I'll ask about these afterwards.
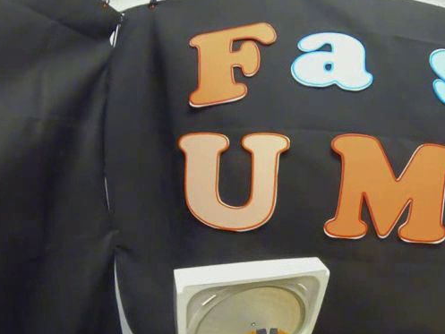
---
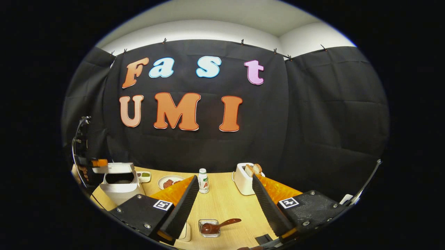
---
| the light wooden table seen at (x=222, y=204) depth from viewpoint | 427 mm. |
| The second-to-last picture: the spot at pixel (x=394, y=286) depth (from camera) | 587 mm. |
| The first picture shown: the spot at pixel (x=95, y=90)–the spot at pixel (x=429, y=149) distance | 1001 mm. |
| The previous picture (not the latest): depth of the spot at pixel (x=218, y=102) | 812 mm. |
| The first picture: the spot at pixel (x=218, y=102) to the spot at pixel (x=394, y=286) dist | 761 mm. |
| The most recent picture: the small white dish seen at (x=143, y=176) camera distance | 556 mm. |
